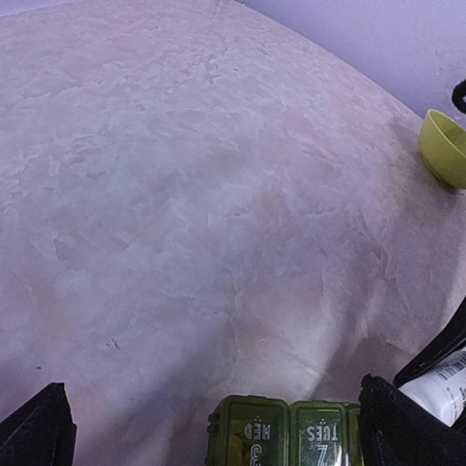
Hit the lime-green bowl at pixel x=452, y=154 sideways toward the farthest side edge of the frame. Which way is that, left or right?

left

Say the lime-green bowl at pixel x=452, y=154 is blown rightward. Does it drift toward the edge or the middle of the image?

the edge

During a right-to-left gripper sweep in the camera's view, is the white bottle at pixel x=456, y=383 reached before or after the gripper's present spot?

before

